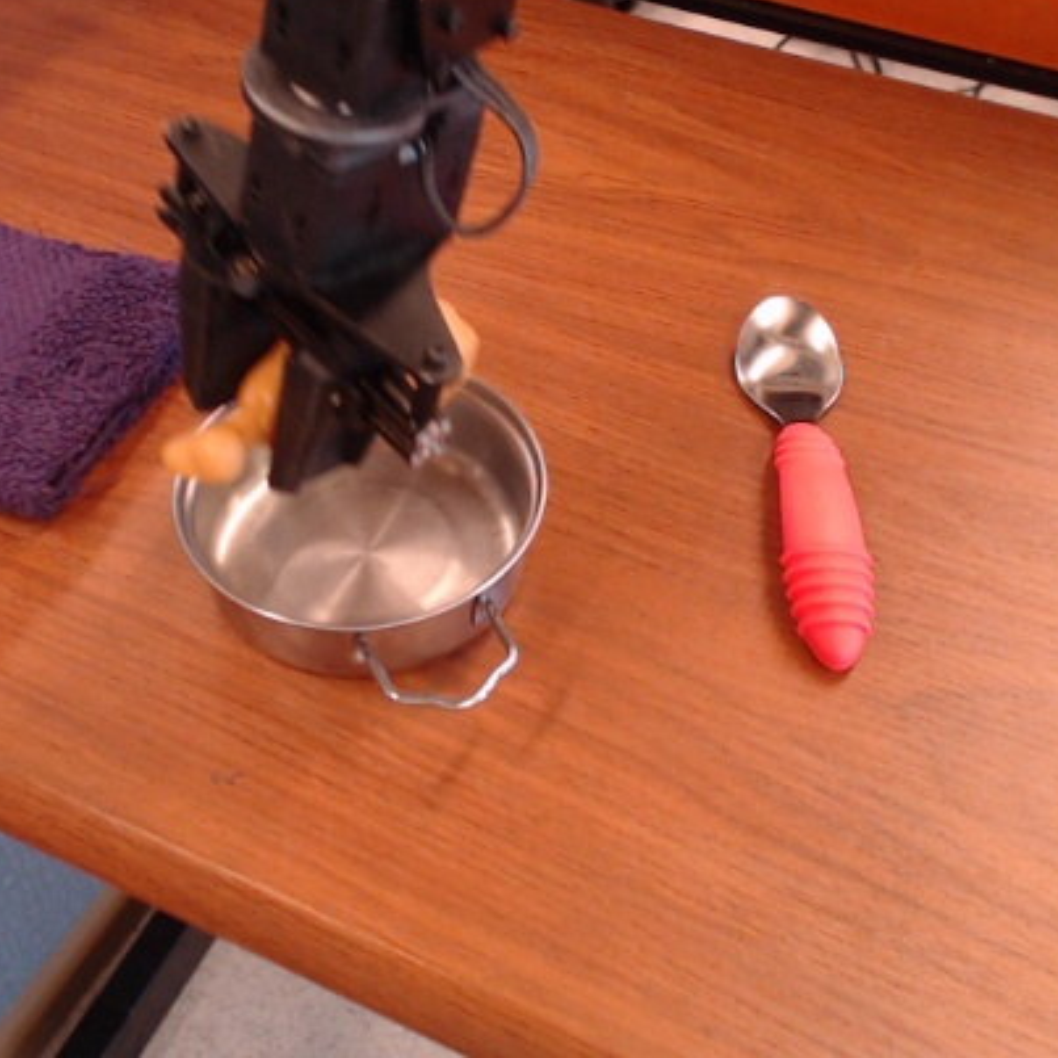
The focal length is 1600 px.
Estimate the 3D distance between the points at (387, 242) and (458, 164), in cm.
2.4
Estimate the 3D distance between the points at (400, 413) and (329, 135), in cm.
6.8
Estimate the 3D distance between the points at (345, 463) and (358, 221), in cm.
7.7
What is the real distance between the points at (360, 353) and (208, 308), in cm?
4.9
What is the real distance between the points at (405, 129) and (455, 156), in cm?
3.0
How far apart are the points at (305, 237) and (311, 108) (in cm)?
3.3
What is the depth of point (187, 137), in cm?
38.3
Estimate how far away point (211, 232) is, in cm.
38.3
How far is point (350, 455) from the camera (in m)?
0.41
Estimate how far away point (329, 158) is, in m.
0.33
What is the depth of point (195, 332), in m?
0.39
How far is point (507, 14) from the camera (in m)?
0.34
